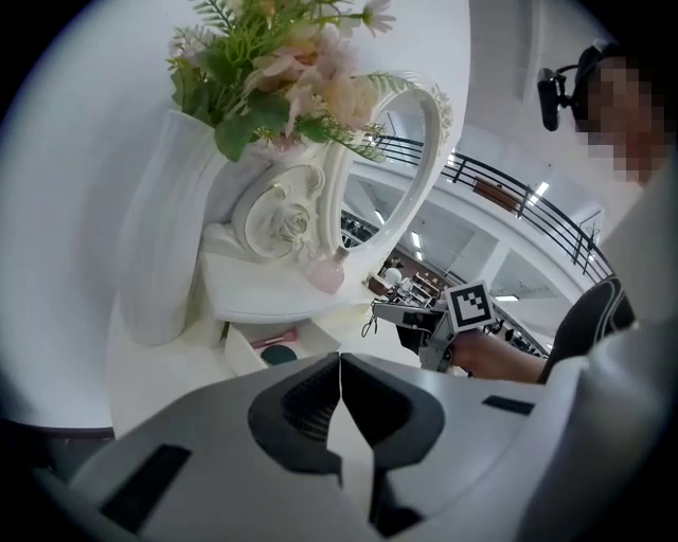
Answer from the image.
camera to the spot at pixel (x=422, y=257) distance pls 156.7 inches.
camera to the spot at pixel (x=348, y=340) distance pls 15.9 inches.
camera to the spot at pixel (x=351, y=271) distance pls 22.7 inches.
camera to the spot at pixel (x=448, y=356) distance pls 7.9 inches.
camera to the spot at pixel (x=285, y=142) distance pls 6.1 inches.
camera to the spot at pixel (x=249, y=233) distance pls 9.0 inches.
